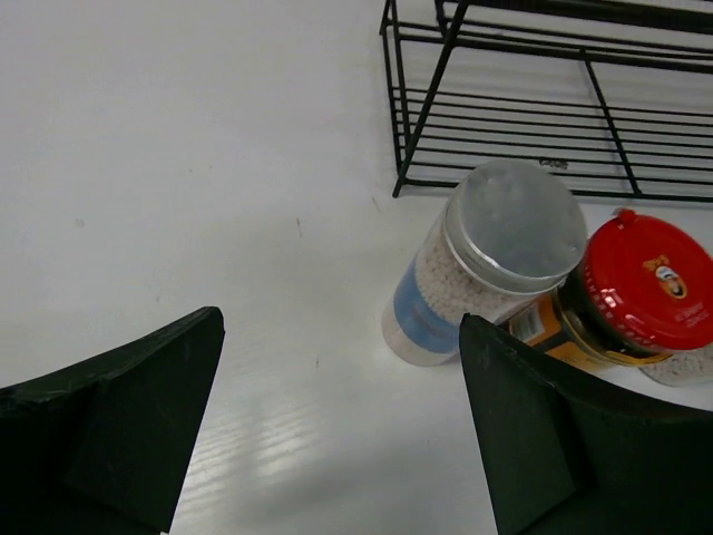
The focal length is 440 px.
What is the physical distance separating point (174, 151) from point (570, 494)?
0.35m

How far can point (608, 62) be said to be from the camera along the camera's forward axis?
45.8 centimetres

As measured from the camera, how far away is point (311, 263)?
0.32 meters

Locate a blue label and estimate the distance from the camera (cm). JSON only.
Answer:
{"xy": [426, 315], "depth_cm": 23.0}

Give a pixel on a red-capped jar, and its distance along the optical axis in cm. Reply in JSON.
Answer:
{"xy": [635, 294], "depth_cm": 18.6}

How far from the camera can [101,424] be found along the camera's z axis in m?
0.08

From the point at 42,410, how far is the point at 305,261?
0.829 feet

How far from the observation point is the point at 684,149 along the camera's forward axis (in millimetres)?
421

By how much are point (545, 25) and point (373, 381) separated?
43.8 centimetres

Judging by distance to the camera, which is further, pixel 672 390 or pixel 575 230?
pixel 672 390

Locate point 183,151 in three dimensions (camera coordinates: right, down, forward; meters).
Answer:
(-0.136, -0.095, 0.342)

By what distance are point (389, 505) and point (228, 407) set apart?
113 mm

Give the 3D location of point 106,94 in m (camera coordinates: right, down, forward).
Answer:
(-0.205, -0.145, 0.355)

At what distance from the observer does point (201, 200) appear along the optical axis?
32.6 cm

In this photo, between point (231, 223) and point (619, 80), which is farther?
point (619, 80)

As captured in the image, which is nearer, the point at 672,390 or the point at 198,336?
the point at 198,336

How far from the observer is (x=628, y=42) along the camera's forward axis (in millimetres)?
480

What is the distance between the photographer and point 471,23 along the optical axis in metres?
0.46

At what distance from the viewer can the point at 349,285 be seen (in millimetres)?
313
